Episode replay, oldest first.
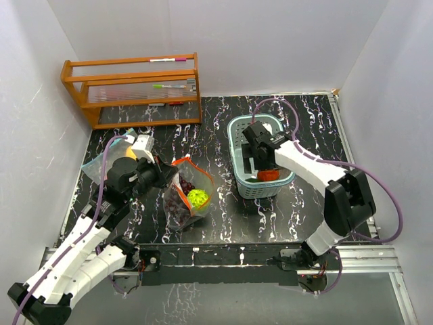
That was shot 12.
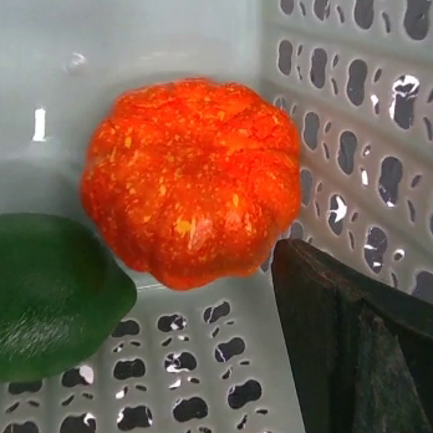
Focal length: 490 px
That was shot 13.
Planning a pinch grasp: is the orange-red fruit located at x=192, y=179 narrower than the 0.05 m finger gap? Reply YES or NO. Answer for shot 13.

NO

